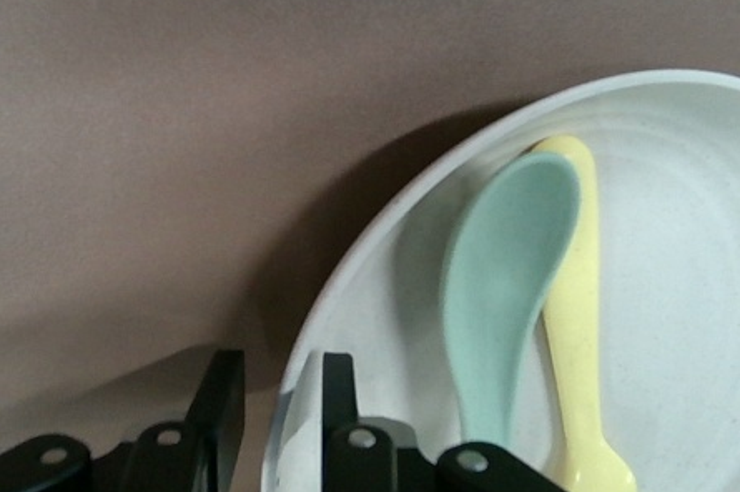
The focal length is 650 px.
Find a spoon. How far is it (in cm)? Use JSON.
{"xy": [508, 248], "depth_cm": 16.3}
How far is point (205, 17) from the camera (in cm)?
14.3
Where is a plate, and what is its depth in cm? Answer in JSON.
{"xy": [722, 182], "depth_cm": 18.8}
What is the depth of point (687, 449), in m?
0.210
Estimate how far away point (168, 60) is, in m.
0.143
